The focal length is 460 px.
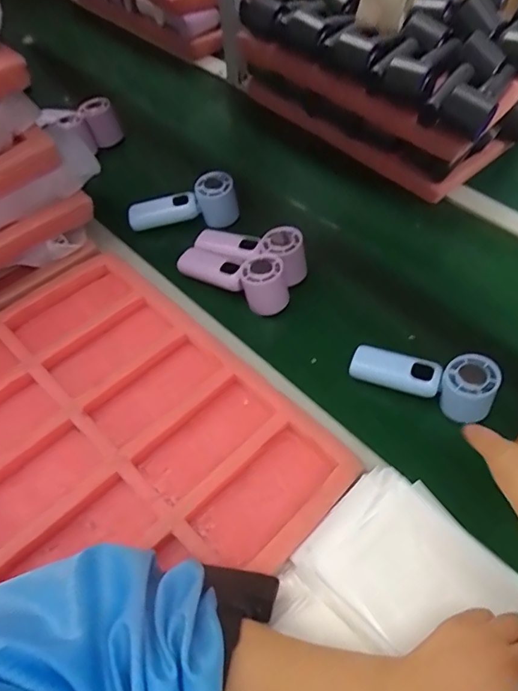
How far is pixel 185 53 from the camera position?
1036 millimetres

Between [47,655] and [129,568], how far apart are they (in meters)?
0.079

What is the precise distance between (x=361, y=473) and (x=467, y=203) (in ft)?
1.632

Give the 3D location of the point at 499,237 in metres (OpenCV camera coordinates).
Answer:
(0.377, -0.167, 0.720)

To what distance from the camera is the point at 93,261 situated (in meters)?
0.624

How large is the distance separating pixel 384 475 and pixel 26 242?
488 mm

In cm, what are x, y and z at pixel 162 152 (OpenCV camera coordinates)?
(-23.2, -46.4, 117.3)

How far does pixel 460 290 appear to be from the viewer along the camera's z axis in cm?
82.3

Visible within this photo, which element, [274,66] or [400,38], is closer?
[400,38]

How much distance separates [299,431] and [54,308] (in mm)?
349

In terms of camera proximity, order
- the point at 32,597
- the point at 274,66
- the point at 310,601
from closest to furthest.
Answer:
the point at 32,597
the point at 310,601
the point at 274,66

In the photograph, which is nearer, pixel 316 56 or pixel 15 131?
pixel 15 131

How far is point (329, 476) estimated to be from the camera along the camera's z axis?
43.1 centimetres

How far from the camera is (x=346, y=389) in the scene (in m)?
0.543

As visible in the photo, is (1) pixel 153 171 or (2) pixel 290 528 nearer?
(2) pixel 290 528

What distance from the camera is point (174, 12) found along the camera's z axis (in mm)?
1001

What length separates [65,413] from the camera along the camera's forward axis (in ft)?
1.600

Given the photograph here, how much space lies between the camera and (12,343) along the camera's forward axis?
22.11 inches

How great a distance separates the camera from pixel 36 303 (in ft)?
1.932

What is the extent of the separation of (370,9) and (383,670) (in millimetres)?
376

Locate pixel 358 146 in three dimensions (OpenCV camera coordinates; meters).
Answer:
(0.163, -0.323, 0.773)

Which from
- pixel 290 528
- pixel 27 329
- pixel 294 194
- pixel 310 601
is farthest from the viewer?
pixel 294 194

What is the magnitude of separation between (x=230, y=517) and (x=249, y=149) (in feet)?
3.317
